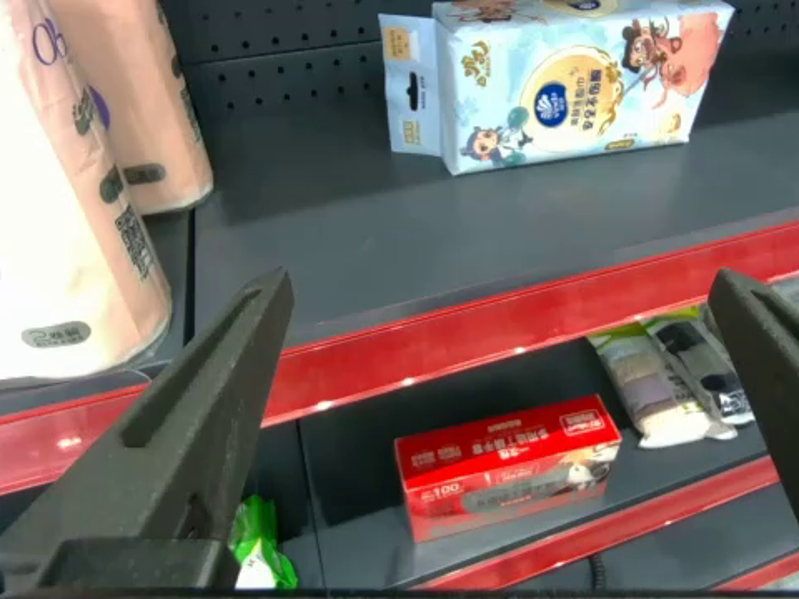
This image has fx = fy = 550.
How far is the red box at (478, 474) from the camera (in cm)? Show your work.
True size ≈ 23.0 cm
Edges: (404, 491), (617, 443)
Size in pixels = √((617 − 404)² + (491 − 443)²) = 218 px
Depth = focal length × true size / size in pixels = 550 × 23.0 / 218 = 58.0 cm
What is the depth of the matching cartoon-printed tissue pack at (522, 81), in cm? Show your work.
True size ≈ 24.5 cm
Edges: (386, 93), (711, 65)
Size in pixels = √((711 − 386)² + (93 − 65)²) = 326 px
Depth = focal length × true size / size in pixels = 550 × 24.5 / 326 = 41.3 cm
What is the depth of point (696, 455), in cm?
70.4
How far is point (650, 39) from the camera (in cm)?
38.3
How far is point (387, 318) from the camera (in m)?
0.311
